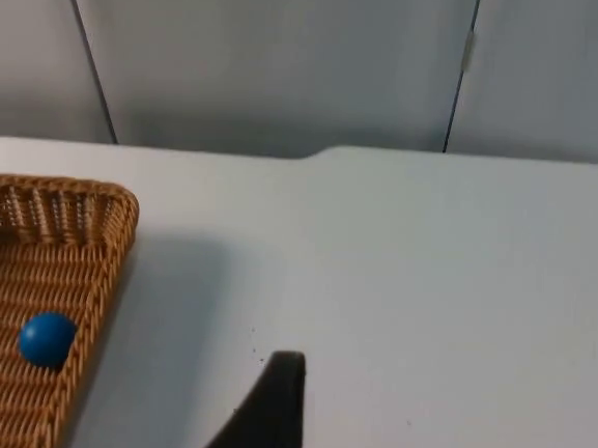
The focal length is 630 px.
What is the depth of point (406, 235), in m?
0.64
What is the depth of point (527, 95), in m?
0.69
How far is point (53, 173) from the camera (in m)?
0.68
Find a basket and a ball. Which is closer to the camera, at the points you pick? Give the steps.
Basket: pixel (72, 241), depth ~ 60.0 cm
Ball: pixel (47, 337), depth ~ 49.2 cm
Compare the depths: 49.2 < 60.0
Answer: ball
